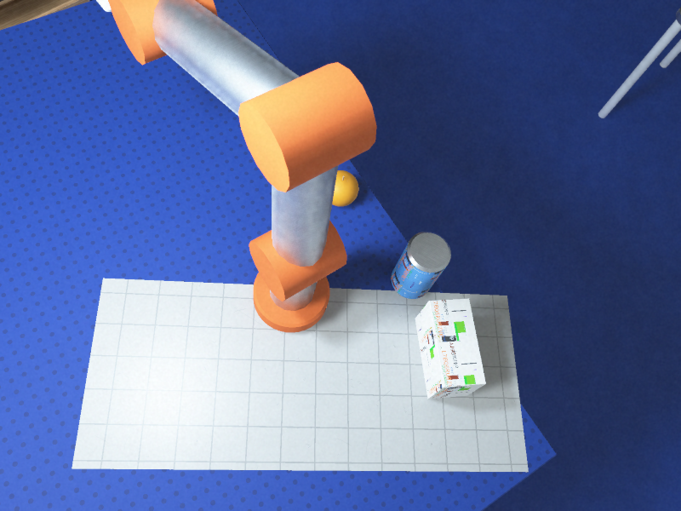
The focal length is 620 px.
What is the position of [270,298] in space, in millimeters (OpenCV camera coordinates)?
(-106, 65, 929)

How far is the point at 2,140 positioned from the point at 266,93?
26.54 inches

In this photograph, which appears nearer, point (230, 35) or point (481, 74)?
point (230, 35)

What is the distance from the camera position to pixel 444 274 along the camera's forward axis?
1.80m

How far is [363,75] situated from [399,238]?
116.8cm

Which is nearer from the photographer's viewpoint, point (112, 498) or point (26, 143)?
point (112, 498)

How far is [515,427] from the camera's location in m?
0.93

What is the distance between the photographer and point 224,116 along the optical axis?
109.2 centimetres

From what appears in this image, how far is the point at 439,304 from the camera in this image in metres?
0.90

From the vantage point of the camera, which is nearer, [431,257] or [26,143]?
[431,257]

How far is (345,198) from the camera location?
100.8 centimetres

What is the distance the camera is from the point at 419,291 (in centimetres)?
96.1

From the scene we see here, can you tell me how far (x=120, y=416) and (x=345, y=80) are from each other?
58.6 cm

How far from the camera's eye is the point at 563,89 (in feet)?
7.04

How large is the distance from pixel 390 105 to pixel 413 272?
1.23 meters

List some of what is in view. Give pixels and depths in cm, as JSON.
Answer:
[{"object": "can", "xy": [420, 265], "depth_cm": 88.7}, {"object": "box", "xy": [449, 348], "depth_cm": 87.9}]

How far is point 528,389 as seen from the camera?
1.69 metres

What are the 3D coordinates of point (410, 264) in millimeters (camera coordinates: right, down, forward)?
(102, 13, 897)
